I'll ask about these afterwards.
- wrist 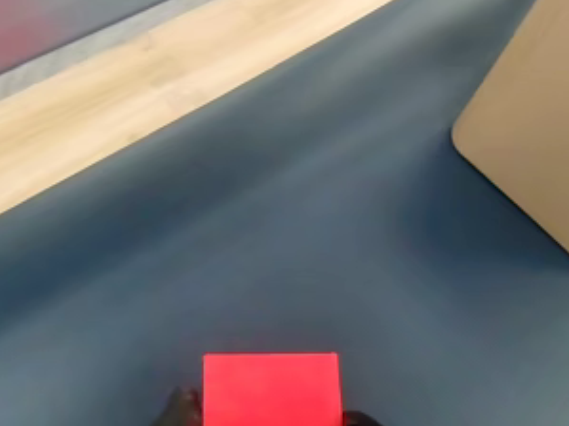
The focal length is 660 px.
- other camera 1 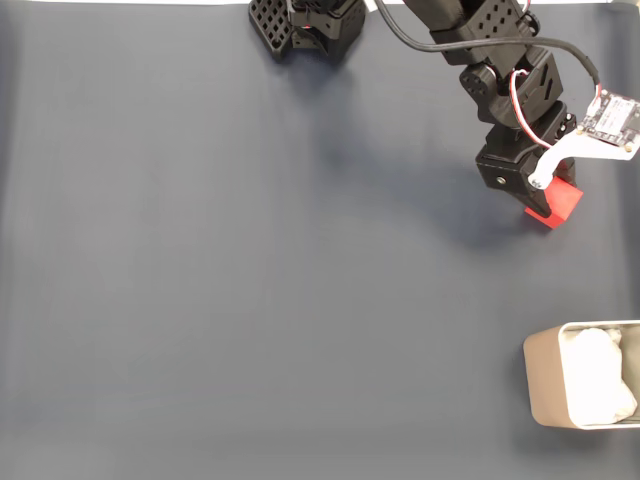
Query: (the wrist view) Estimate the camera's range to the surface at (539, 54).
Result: 20 centimetres
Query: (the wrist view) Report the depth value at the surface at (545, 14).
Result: 19 centimetres
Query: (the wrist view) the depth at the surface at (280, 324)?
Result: 21 centimetres
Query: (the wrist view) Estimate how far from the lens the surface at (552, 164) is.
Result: 22 centimetres
